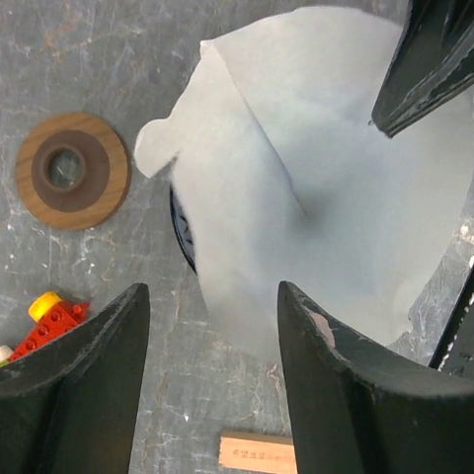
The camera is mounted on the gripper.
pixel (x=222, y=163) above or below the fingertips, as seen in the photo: Above.
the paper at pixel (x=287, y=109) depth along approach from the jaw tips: 5.2 cm.
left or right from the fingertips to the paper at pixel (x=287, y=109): Right.
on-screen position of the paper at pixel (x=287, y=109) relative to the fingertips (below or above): Above.
